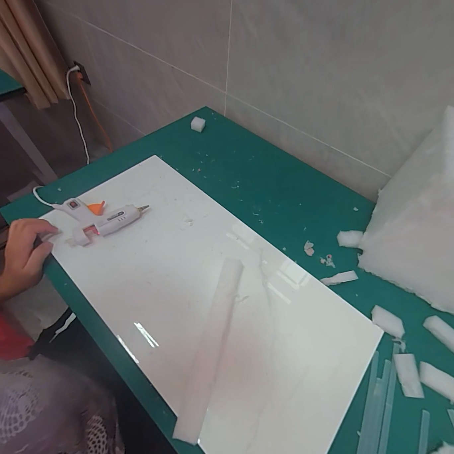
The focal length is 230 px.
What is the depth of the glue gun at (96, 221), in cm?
45.8
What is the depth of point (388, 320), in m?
0.382
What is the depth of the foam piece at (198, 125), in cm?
66.4
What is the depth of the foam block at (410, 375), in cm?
34.7
